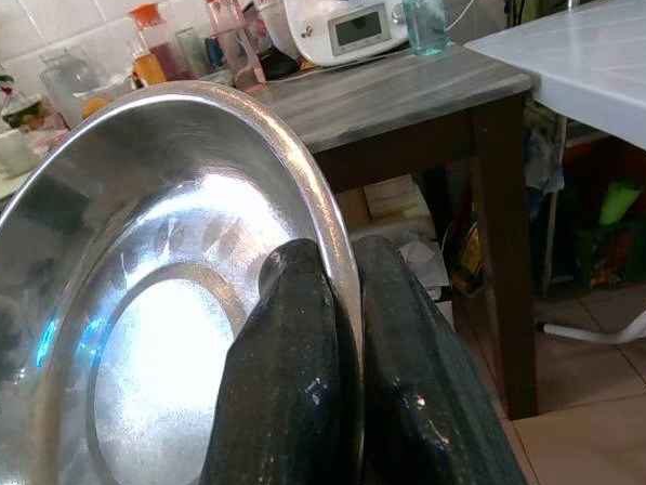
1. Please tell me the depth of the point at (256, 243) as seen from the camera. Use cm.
From the viewpoint of this photo, the point at (256, 243) is 13.1 cm away.
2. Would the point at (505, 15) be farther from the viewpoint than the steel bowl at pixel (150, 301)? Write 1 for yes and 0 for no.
1
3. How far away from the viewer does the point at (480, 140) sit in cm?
In camera coordinates, the point at (480, 140) has a depth of 55.7 cm.
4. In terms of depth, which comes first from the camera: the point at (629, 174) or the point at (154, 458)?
Comparing the point at (629, 174) with the point at (154, 458), the nearer to the camera is the point at (154, 458).
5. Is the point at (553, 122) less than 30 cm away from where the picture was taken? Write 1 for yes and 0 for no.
0
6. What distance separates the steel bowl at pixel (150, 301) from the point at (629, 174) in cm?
As the crow flies, the steel bowl at pixel (150, 301) to the point at (629, 174) is 105.1 cm.
